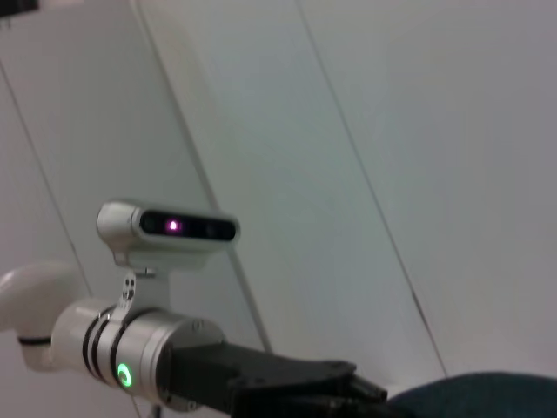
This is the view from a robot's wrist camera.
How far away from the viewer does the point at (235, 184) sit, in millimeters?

1063 mm

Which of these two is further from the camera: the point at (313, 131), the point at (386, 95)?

the point at (313, 131)

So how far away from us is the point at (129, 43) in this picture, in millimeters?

1259 mm

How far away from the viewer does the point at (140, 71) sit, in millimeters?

1267 mm

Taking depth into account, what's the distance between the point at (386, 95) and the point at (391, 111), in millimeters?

17 mm

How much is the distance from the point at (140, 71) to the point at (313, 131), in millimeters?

720 mm

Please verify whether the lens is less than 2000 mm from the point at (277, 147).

yes

